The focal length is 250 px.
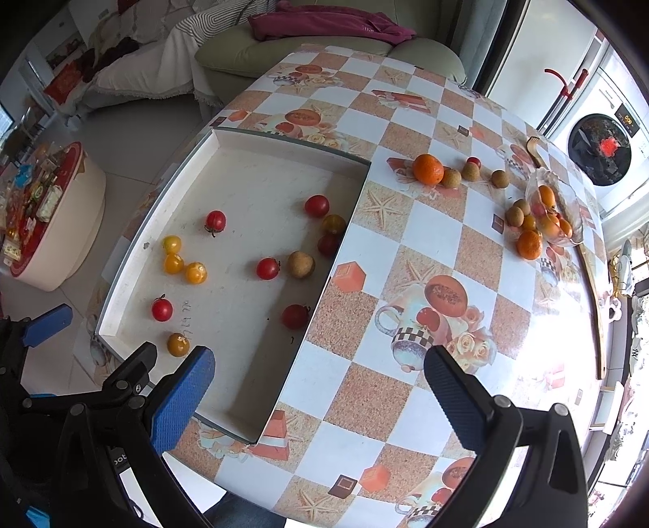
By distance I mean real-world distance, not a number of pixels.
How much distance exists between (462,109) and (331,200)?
1.128 ft

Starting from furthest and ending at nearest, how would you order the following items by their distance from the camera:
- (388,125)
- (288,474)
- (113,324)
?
(388,125) > (113,324) > (288,474)

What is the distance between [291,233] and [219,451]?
23.3 cm

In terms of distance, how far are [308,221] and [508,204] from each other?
11.20 inches

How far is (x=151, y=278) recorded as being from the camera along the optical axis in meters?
0.237

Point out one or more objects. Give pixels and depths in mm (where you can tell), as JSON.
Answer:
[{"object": "white shallow tray", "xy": [282, 143], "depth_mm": 258}, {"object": "longan", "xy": [301, 264], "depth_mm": 217}, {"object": "washing machine", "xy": [600, 150]}, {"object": "wooden stick", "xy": [596, 308]}, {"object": "mandarin", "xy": [428, 168], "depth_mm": 246}, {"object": "green sofa", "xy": [297, 44]}]

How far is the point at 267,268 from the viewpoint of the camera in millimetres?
221

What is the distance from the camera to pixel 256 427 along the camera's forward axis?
19.6 centimetres

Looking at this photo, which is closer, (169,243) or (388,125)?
(169,243)

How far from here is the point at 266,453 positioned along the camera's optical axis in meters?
0.190

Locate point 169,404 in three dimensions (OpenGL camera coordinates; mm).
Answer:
(-50, -43, -65)

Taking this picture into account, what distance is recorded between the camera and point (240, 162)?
28.0 cm

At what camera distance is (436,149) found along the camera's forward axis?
0.956ft

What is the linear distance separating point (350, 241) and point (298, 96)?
0.274 metres

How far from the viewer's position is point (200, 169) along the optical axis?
27.7 cm

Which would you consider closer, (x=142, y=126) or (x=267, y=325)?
(x=267, y=325)

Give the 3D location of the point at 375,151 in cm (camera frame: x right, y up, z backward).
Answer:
(7.3, 16.2, -28.7)

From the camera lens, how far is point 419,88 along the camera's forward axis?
336 mm
